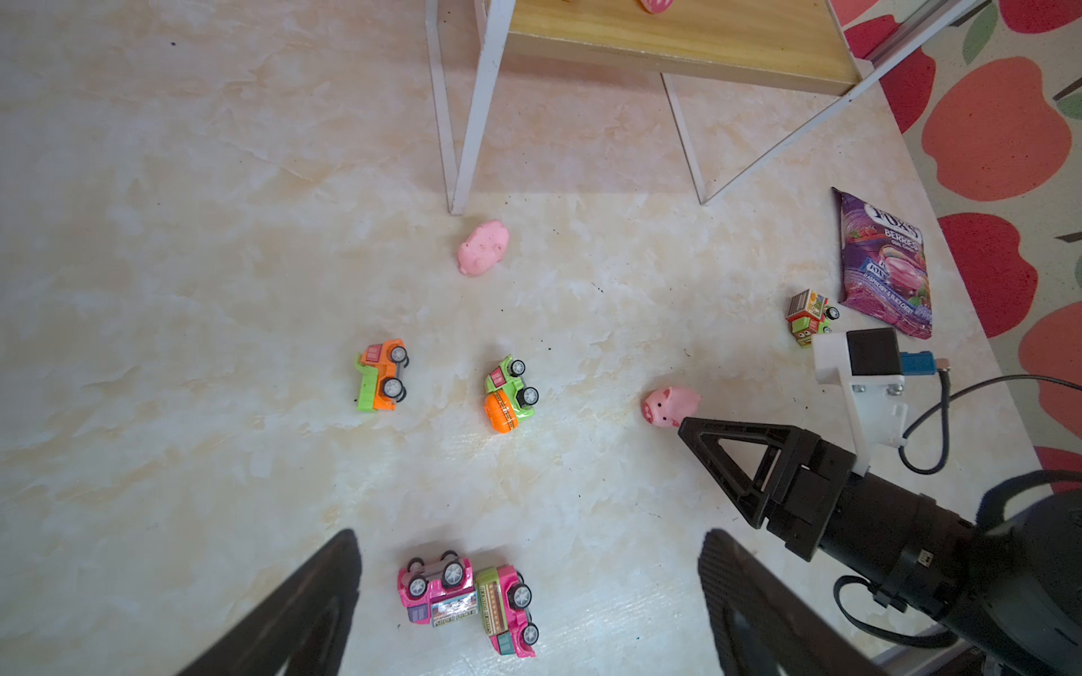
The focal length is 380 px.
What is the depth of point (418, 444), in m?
0.28
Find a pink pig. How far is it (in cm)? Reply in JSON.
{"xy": [670, 404], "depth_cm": 32.3}
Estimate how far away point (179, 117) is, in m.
0.29
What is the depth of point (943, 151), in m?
0.60
